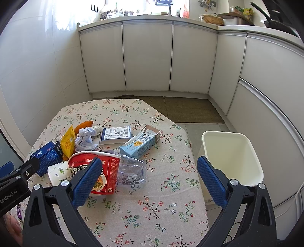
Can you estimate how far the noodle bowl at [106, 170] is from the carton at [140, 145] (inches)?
4 inches
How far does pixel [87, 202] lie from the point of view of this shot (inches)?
8 inches
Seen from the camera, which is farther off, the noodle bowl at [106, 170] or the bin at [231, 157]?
the bin
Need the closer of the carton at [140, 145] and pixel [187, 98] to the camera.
the carton at [140, 145]
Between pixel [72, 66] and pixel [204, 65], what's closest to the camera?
pixel [72, 66]
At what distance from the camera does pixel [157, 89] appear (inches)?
41 inches
